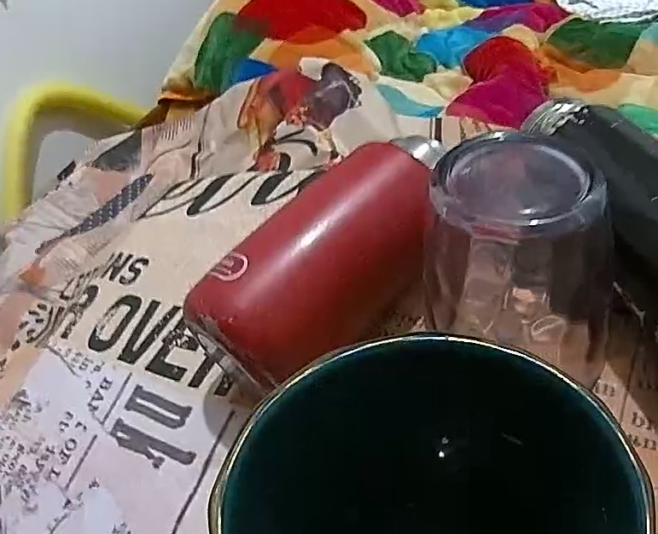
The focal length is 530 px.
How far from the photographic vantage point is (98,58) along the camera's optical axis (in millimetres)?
1310

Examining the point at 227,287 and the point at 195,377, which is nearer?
the point at 227,287

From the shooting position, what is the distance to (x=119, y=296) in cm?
31.1

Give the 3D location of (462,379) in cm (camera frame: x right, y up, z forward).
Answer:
(2.6, -2.2, 9.9)

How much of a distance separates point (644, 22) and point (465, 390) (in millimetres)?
730

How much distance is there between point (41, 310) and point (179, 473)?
1.063ft

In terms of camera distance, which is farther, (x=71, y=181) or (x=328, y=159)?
(x=71, y=181)

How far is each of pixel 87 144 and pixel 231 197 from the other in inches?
48.04

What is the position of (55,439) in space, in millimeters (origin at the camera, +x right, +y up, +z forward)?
(-149, -81, 244)

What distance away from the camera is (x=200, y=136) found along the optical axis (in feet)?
2.15

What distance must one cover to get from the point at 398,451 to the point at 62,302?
38.8cm

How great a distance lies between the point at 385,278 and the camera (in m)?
0.20

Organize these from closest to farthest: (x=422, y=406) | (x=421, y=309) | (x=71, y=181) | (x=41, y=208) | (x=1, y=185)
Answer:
(x=422, y=406) < (x=421, y=309) < (x=41, y=208) < (x=71, y=181) < (x=1, y=185)

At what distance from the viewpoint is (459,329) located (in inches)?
6.66

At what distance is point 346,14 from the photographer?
2.204 ft

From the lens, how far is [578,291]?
5.77 inches

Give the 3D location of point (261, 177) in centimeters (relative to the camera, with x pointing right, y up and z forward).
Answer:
(-4.6, 6.0, 35.1)

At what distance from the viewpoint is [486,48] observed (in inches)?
23.30

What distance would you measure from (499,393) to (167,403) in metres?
0.18

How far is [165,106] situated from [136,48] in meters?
0.77

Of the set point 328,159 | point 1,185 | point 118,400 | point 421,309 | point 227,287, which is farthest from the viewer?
point 1,185

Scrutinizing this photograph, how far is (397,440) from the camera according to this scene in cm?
10.6

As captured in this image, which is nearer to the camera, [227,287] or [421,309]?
[227,287]
